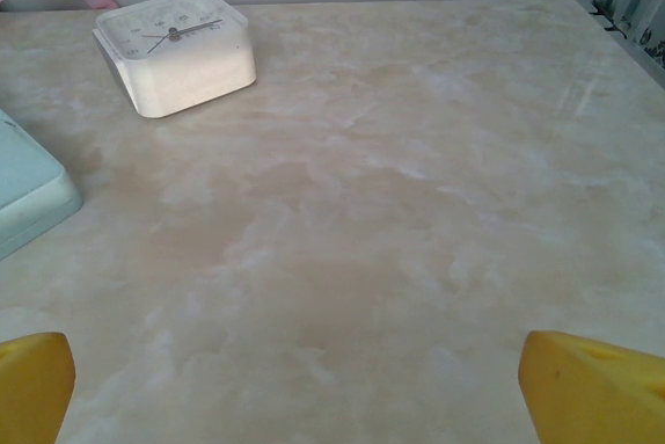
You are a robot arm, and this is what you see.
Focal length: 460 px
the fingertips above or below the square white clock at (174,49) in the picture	Below.
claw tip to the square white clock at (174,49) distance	24 centimeters.
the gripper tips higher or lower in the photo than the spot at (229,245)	Lower.
